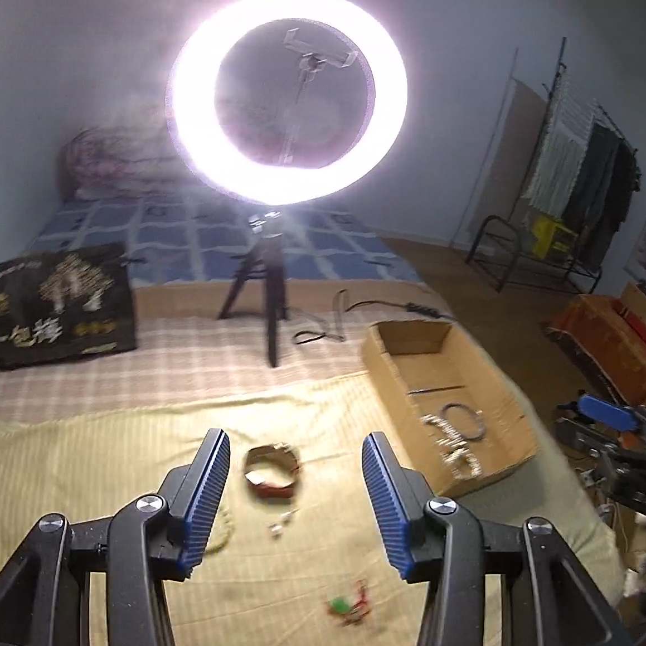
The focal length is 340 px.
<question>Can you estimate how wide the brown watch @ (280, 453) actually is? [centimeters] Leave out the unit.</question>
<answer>5.8</answer>
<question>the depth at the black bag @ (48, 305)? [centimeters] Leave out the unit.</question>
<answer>35.5</answer>
